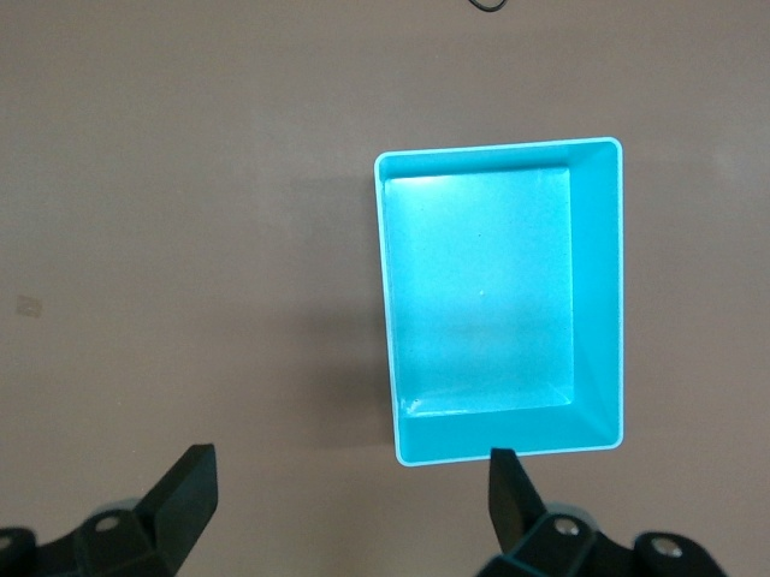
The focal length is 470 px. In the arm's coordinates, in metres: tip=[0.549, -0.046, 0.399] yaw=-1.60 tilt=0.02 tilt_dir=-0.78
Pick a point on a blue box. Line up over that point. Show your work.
Blue box: at (501, 237)
Spot straight below the gripper: (370, 306)
Offset right in the picture ≈ 0.158 m
Offset up in the picture ≈ 0.082 m
Picture right, in the arm's axes = (cos(yaw), sin(yaw)) = (cos(-1.60), sin(-1.60)) = (-0.029, -1.000)
Picture up, in the arm's axes = (-sin(yaw), cos(yaw)) = (1.000, -0.029)
Move = offset right · picture right + offset up · picture up = 0.158 · (-0.029, -1.000) + 0.082 · (1.000, -0.029) = (0.077, -0.160) m
Goal = tip + move = (0.549, -0.046) + (0.077, -0.160) = (0.626, -0.206) m
Length of the move = √(0.077² + (-0.160)²) = 0.178 m
Already lined up (within 0.02 m)? 0.178 ≥ 0.02, so no
